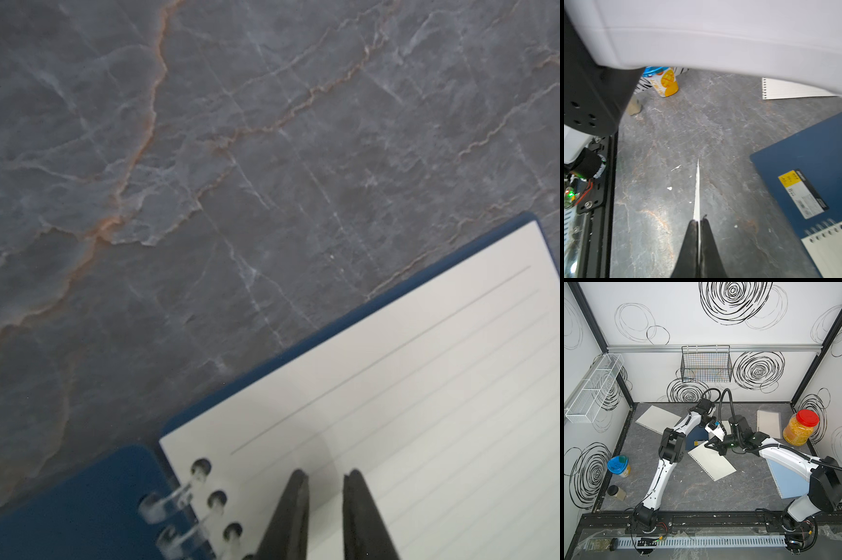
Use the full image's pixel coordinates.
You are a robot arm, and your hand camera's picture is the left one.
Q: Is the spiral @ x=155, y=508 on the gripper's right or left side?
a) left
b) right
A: a
